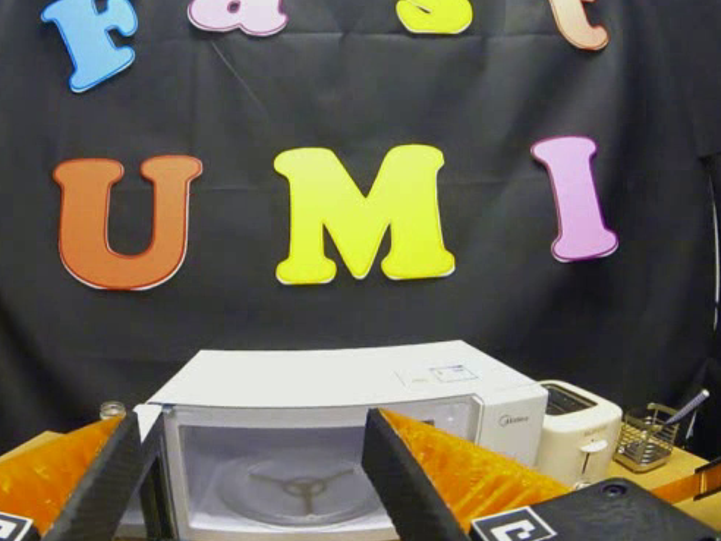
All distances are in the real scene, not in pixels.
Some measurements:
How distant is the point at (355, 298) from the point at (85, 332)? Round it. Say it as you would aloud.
fifty-one centimetres
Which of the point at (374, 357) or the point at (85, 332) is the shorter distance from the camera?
the point at (374, 357)
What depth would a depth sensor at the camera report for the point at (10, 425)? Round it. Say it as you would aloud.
seventy-three centimetres
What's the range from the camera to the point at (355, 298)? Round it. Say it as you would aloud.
eighty-seven centimetres
